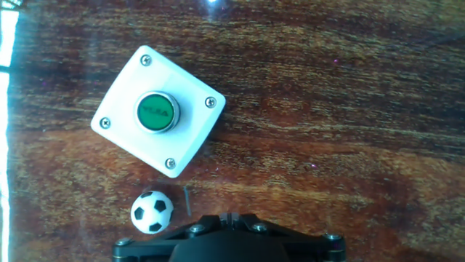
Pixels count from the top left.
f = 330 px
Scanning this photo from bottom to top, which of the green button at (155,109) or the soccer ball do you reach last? the green button
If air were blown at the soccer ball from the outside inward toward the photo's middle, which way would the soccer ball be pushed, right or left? right
